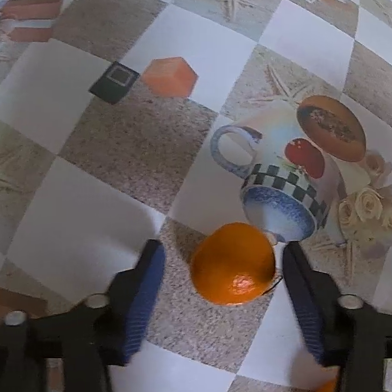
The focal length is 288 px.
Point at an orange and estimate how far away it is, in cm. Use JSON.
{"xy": [232, 271], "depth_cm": 10.5}
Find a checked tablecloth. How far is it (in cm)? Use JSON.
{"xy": [103, 141], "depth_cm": 14.1}
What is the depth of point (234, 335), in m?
0.128
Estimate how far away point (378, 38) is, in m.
0.212
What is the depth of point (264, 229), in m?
0.146
